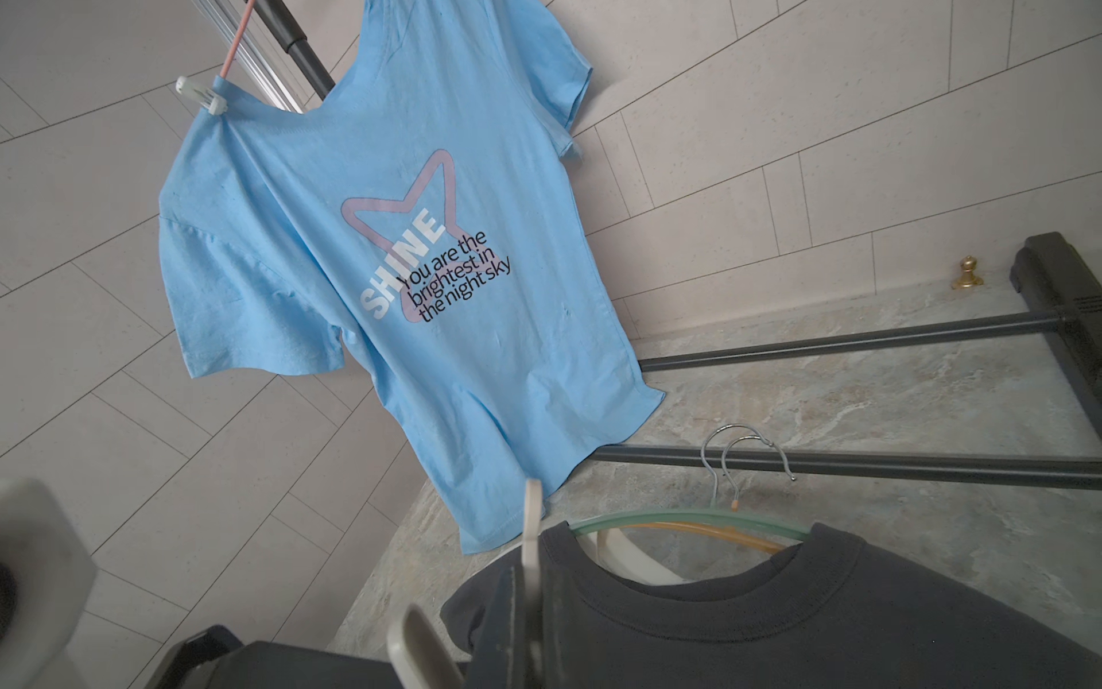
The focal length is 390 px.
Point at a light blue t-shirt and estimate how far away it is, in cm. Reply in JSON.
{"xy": [376, 219], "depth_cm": 42.9}
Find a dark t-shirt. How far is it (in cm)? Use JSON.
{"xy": [835, 615], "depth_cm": 21.3}
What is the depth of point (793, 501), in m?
0.38
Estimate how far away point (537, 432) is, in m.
0.57
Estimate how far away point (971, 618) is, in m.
0.19
